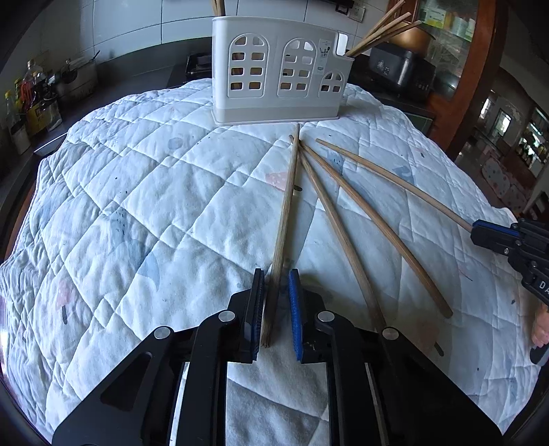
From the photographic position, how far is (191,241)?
0.137m

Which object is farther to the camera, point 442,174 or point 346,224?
point 442,174

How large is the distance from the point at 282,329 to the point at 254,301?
34mm

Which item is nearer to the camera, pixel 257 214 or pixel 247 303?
pixel 247 303

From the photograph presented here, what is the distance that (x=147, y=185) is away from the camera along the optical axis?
0.166 meters

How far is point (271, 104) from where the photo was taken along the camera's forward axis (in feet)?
0.791

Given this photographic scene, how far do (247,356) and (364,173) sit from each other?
209 mm

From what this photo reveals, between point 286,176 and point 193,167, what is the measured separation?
8.8 centimetres

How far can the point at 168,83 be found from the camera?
1.441 feet

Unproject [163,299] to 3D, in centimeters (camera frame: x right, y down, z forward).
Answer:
(-6.8, 4.7, 10.9)

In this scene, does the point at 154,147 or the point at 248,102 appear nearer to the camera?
the point at 154,147

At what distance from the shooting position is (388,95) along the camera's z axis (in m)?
0.637

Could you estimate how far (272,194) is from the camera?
0.174 metres

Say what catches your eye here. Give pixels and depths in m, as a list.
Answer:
- white utensil holder (275, 69): 0.201 m
- quilt (137, 206): 0.150 m

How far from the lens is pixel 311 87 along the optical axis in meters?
0.238

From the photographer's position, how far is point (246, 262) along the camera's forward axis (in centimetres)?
13.3

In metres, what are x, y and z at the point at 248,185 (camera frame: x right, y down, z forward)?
(-0.024, -0.031, 0.177)

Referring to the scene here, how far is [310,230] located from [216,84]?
7.92 inches
